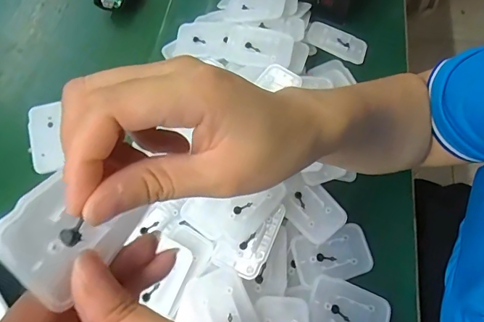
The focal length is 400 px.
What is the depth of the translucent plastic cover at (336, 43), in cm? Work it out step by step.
Endpoints: (307, 30), (365, 55)
True span ≈ 7.2 cm
Apparent span = √((365 − 307)² + (55 − 30)²) = 63 px
Distance from the camera = focal length × true span ÷ apparent span = 400 × 7.2 ÷ 63 = 45.7 cm
